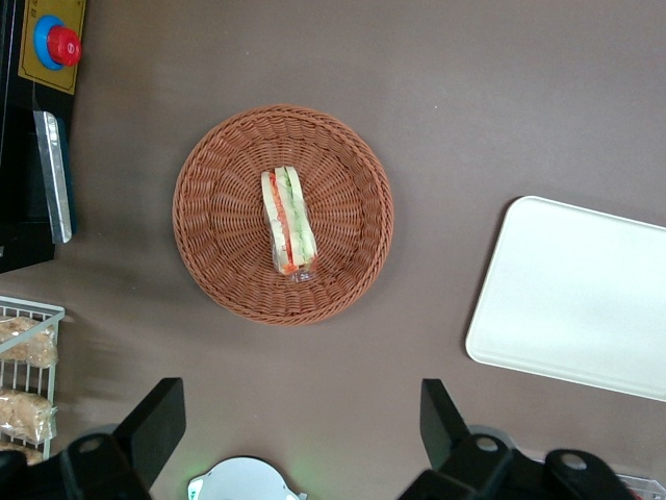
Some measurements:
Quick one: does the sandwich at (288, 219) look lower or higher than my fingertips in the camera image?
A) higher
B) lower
A) higher

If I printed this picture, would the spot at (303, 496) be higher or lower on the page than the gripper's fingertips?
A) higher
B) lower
B) lower

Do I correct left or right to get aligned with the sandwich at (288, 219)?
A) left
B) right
A) left

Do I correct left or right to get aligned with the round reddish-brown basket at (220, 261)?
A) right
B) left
B) left

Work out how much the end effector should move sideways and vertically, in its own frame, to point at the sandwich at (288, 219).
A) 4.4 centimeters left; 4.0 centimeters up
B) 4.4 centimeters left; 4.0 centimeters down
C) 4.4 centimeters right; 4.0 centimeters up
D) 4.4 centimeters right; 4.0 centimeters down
A) 4.4 centimeters left; 4.0 centimeters up

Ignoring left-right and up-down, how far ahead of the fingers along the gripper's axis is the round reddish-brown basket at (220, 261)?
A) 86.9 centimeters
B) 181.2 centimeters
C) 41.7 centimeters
C) 41.7 centimeters

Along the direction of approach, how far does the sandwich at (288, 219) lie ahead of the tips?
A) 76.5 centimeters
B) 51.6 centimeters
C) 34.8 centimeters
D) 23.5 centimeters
C) 34.8 centimeters

